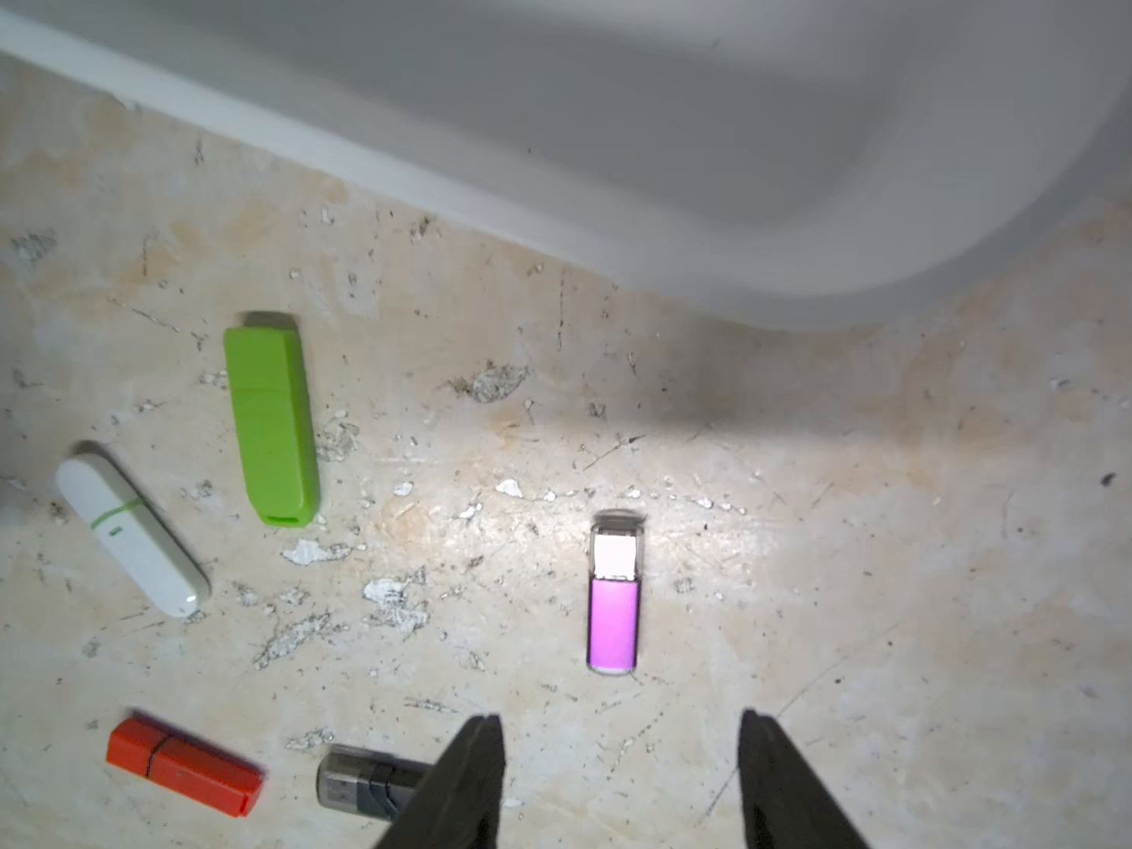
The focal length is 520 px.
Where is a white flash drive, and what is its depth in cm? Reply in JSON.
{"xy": [96, 489], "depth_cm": 16.5}
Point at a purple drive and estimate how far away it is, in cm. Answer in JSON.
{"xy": [614, 527], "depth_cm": 16.7}
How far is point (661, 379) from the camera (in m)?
0.152
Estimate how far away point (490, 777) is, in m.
0.092
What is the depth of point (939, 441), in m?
0.152
